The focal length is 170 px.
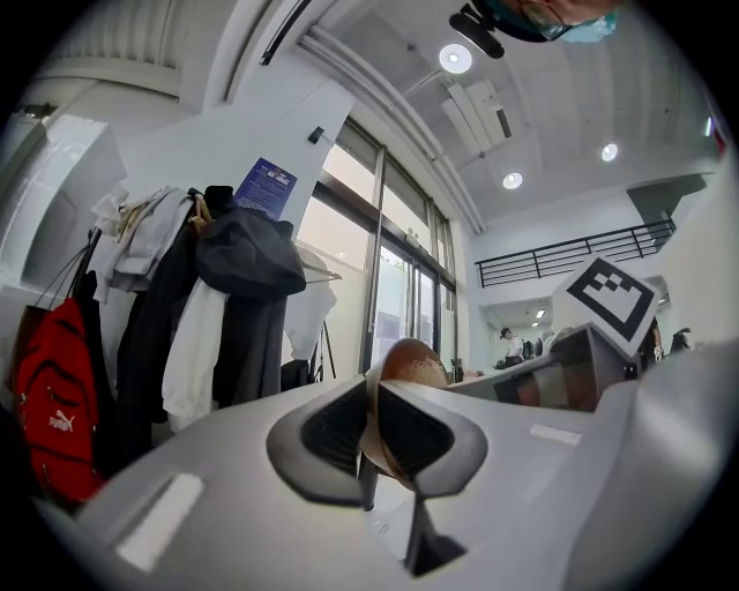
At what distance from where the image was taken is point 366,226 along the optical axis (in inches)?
81.23

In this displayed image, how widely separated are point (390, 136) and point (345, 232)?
2391 mm

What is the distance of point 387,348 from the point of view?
6.538 ft

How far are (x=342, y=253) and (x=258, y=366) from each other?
1443 millimetres

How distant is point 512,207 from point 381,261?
5.531 m

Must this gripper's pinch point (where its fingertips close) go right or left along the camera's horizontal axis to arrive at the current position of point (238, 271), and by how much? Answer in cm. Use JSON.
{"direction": "left", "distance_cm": 35.6}

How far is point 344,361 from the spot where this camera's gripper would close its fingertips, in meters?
1.569

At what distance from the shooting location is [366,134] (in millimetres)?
2465

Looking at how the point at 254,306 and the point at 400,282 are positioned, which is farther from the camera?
the point at 400,282

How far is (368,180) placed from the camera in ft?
7.547

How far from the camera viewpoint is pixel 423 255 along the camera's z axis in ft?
9.061

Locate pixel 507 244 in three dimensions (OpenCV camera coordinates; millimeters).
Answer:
(4154, -1433, 4258)

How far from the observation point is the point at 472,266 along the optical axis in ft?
14.659

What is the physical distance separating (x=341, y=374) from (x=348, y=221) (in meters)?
1.627

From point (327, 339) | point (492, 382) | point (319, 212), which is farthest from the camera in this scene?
point (319, 212)

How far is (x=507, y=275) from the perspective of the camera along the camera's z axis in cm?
412.9

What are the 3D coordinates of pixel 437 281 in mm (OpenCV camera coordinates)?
(1311, -211, 3156)

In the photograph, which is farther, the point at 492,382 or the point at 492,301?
the point at 492,301

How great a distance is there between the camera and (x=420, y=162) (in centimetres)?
300.8

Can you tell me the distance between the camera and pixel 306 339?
723 mm

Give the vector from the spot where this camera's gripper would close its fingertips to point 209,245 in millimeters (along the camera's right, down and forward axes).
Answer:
(-432, -179, 252)

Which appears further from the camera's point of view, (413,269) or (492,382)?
(413,269)

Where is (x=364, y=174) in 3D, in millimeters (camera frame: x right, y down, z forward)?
(-51, -1710, 2246)

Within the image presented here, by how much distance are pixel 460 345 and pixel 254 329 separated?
12.757 ft

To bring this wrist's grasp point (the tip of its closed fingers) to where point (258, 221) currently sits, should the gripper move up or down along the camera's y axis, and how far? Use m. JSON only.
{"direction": "up", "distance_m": 0.302}

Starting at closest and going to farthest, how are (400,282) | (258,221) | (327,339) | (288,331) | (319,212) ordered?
(258,221), (288,331), (327,339), (319,212), (400,282)

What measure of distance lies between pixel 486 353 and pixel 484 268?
2.530m
